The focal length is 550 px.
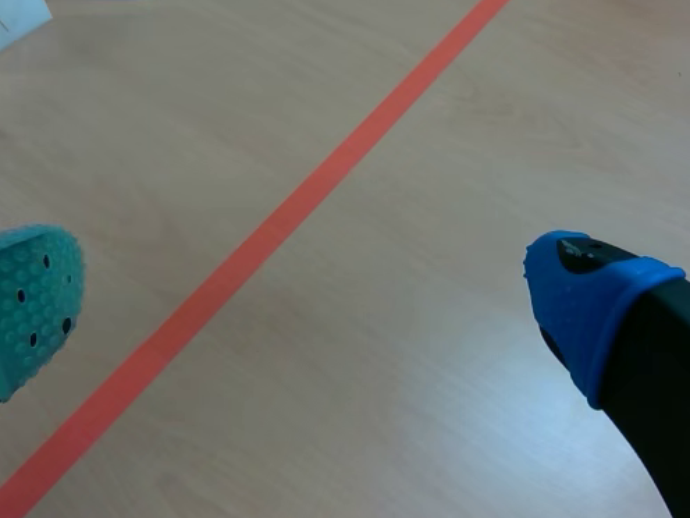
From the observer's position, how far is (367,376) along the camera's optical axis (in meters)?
0.303

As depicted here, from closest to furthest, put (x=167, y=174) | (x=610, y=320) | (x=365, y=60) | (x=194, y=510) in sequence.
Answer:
1. (x=610, y=320)
2. (x=194, y=510)
3. (x=167, y=174)
4. (x=365, y=60)

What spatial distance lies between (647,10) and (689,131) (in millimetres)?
151

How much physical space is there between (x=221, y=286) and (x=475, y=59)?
10.95 inches

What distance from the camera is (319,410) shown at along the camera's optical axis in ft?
0.965

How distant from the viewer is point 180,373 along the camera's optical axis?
0.305m

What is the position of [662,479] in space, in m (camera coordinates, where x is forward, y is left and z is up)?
(0.079, -0.047, -0.032)

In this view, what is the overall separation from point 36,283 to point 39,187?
32.3cm

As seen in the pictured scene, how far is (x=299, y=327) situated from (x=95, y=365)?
0.115 meters

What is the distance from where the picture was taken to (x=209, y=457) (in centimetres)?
28.2

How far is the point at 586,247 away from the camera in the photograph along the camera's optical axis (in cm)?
9.3

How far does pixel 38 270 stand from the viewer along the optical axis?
95 mm

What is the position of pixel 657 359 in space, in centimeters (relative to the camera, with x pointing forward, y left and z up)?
(7.7, -4.5, -1.5)

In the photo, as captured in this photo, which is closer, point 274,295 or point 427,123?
point 274,295

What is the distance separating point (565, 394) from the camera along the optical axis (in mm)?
297

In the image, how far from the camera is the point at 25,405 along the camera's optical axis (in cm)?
29.5

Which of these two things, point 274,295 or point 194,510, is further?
point 274,295

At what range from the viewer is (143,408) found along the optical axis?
0.966 ft

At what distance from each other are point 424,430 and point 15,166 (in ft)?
1.077

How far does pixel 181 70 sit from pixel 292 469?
0.318 meters

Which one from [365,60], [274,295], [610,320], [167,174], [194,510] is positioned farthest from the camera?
[365,60]

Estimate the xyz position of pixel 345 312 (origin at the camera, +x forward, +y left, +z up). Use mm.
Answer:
(323, -1, -31)
